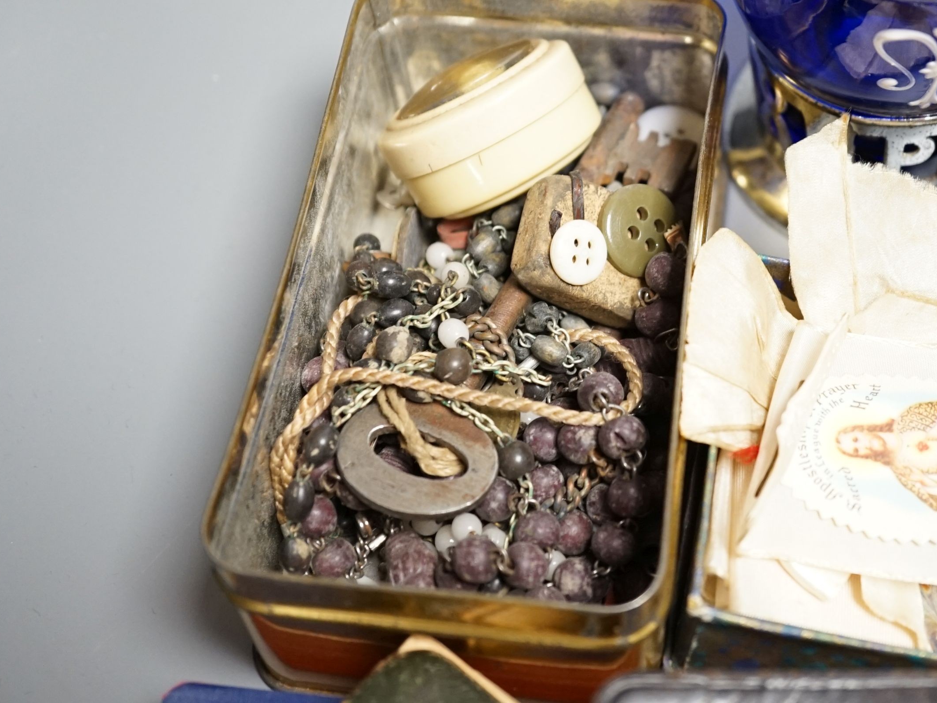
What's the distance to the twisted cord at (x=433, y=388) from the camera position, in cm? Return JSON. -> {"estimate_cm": 36}
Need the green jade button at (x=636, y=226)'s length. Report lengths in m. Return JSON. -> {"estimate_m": 0.02}
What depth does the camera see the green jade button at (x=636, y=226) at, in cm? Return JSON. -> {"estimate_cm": 39}
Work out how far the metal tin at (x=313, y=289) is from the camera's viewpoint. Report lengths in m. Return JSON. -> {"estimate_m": 0.38}
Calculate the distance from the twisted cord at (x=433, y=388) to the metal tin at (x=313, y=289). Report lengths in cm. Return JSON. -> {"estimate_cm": 4}
